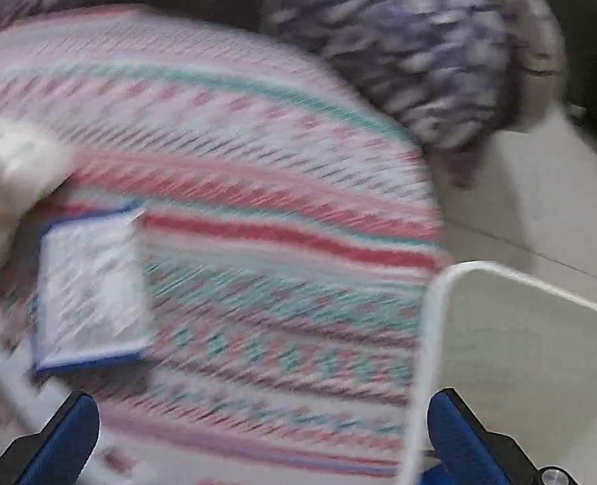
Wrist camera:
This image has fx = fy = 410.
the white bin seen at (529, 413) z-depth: 29.9 centimetres
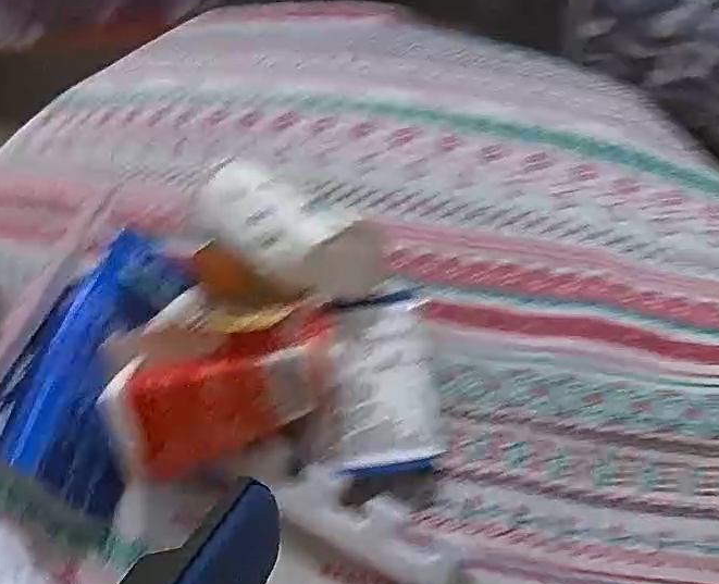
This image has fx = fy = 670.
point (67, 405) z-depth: 28.3 centimetres
